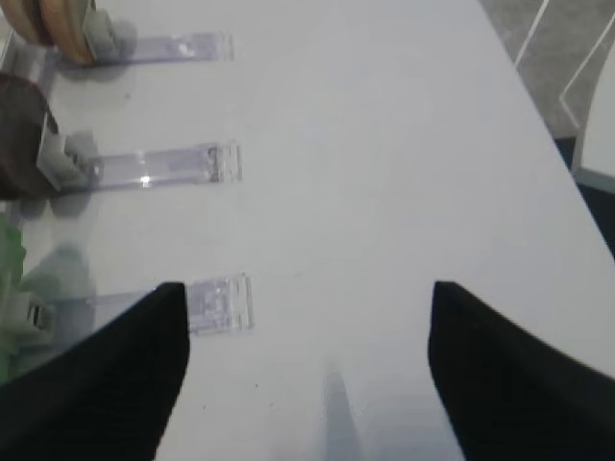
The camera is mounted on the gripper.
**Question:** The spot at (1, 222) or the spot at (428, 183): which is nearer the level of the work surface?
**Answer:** spot at (428, 183)

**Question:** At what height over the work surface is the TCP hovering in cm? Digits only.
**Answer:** 19.3

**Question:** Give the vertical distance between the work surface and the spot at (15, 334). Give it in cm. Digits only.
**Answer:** 2.9

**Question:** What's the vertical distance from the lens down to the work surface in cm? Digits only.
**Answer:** 31.0

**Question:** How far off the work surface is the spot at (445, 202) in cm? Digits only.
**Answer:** 0.0

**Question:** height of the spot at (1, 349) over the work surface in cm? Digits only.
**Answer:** 3.1

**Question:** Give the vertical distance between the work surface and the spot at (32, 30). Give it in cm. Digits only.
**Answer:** 5.9

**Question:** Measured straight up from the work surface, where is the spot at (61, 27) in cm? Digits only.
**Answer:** 6.1

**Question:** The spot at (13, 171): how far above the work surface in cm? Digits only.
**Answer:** 6.3

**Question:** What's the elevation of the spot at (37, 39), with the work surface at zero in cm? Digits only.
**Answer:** 4.8

